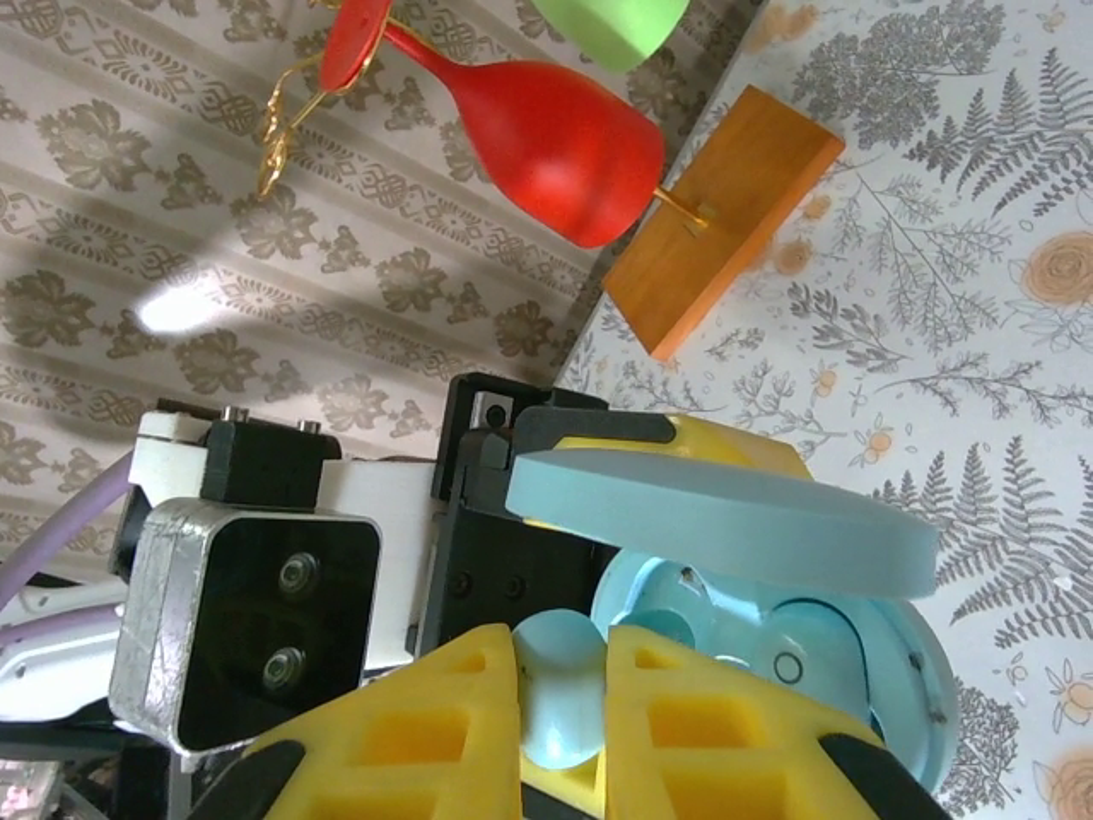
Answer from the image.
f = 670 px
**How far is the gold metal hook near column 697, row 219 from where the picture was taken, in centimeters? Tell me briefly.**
About 55.0cm from the camera.

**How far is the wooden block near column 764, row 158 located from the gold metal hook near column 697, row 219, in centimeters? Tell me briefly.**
About 6.8cm apart.

